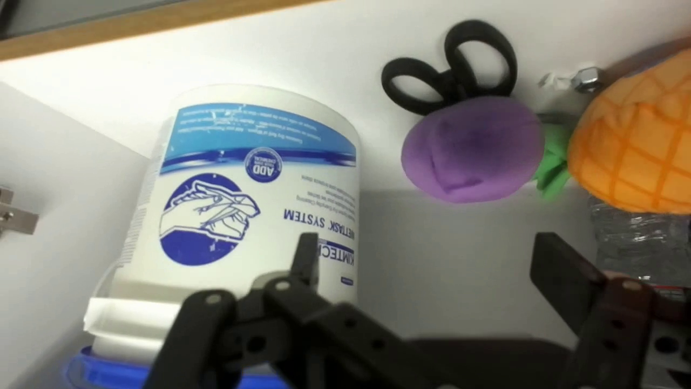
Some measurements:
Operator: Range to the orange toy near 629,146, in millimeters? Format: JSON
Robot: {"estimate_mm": 192}
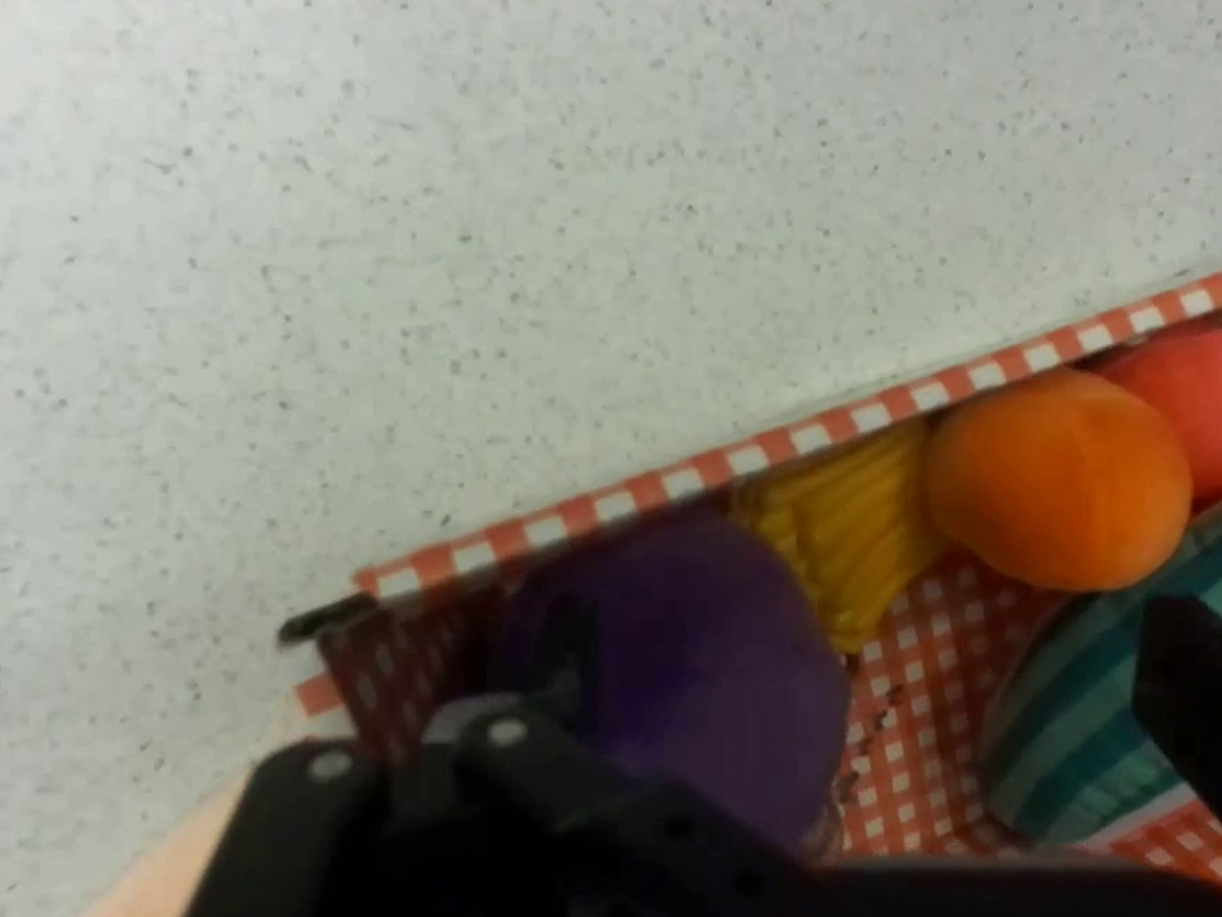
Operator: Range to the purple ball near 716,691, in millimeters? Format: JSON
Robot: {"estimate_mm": 180}
